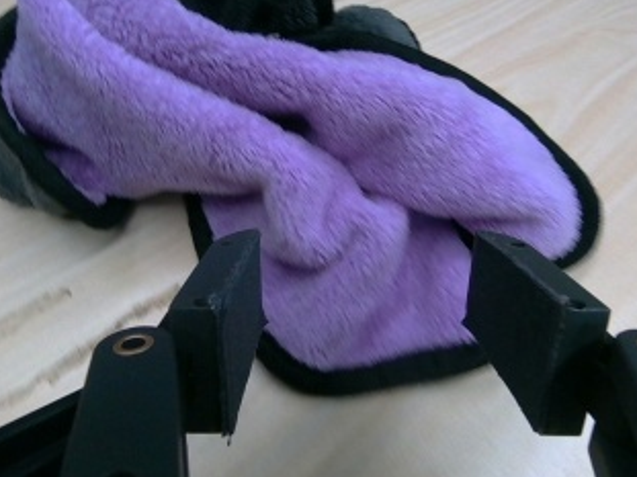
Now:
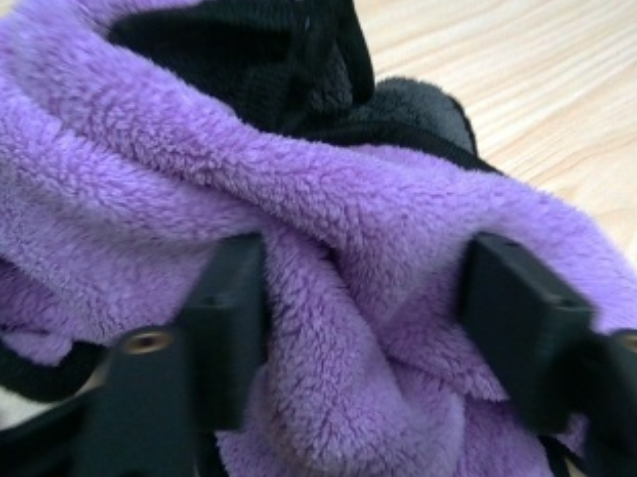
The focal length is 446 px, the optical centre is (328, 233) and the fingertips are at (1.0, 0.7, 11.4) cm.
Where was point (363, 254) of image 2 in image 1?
[330, 122]
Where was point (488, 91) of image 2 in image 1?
[435, 22]
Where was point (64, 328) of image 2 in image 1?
[100, 185]
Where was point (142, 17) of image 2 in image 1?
out of view
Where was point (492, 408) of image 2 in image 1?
[431, 226]
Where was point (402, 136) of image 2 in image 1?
[356, 41]
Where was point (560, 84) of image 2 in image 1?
[495, 15]
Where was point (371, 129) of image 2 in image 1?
[330, 37]
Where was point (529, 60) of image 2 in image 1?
out of view
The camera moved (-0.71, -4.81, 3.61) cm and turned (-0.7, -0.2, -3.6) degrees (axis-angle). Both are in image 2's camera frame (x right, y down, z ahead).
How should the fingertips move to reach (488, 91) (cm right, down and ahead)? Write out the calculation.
In image 1: (435, 22)
Lens distortion: small
With the camera's turn undone = (435, 22) rotated by (0.7, 0.2, 3.6) degrees = (451, 22)
Parallax in y = 22 - 91 = -69 px
Pixels from centre = 22 - 233 = -211 px
Depth = (focal length * move down - pixels from centre * move ahead) / parallax = (446 * (-4.81) - (-211) * 3.61) / (-69) = (-2145.26 - (-761.71)) / (-69) = -1383.55 / (-69) = 20.1 cm
Right of the camera = (x - centre x) * depth / focal length = (488 - 328) * 20.1 / 446 = 7.2 cm
Down from the camera = (y - centre y) * depth / focal length = (91 - 233) * 20.1 / 446 = -6.4 cm
Offset = (right, down, depth) - fingertips = (7.2, -6.4, 20.1) - (1.0, 0.7, 11.4) = (6.2, -7.1, 8.7) cm
If I closed now, would that point be between the fingertips? no
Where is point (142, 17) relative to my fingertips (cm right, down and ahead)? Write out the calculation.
In image 1: out of view, so can't triangulate
Depth: about 11.8 cm
Right of the camera = (x - centre x) * depth / focal length = (142 - 328) * 11.8 / 446 = -4.9 cm
Down from the camera = (y - centre y) * depth / focal length = (17 - 233) * 11.8 / 446 = -5.7 cm
Offset = (right, down, depth) - fingertips = (-4.9, -5.7, 11.8) - (1.0, 0.7, 11.4) = (-5.9, -6.4, 0.4) cm
If I closed now, would that point be between the fingertips? no
